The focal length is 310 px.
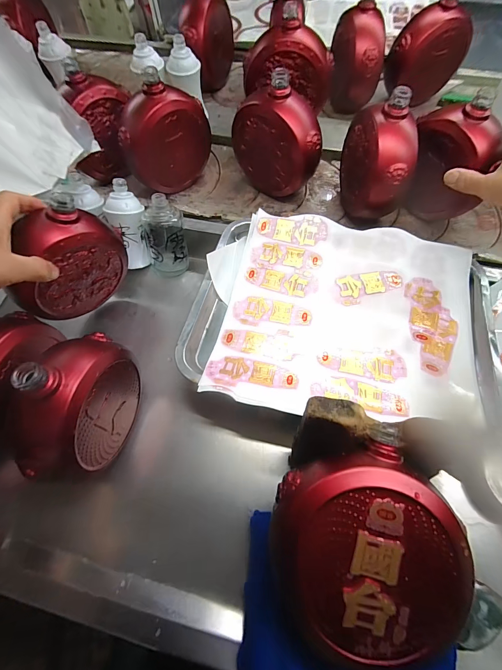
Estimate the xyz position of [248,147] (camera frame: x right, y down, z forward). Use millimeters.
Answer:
(-4, -285, 465)

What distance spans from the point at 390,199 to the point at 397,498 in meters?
0.359

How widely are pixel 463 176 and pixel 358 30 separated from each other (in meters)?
0.350

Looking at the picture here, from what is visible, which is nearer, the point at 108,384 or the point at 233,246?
the point at 108,384

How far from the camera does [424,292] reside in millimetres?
389

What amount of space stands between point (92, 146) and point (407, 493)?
1.576 ft

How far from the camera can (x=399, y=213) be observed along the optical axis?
1.609 feet

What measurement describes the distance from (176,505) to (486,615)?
311 millimetres

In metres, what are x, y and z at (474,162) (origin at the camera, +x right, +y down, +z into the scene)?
(0.276, -0.213, 0.378)

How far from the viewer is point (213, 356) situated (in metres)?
0.342

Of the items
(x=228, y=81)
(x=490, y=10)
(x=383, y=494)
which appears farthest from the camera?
(x=490, y=10)

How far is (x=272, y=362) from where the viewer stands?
1.118 feet

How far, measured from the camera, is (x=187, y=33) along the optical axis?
56.0 cm

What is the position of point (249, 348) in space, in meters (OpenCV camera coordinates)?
(-0.002, 0.016, 0.352)

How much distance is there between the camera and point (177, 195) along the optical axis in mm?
524

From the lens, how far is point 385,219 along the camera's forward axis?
491 mm

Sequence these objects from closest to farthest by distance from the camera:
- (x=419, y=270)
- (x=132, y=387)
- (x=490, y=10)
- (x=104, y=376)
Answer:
(x=104, y=376)
(x=132, y=387)
(x=419, y=270)
(x=490, y=10)

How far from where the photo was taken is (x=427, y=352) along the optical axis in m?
0.351

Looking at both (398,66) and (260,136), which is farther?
(398,66)

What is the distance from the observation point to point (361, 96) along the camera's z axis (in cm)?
55.3

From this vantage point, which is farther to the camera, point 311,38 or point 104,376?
point 311,38

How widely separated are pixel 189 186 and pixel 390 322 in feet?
1.318

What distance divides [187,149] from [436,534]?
0.551 m
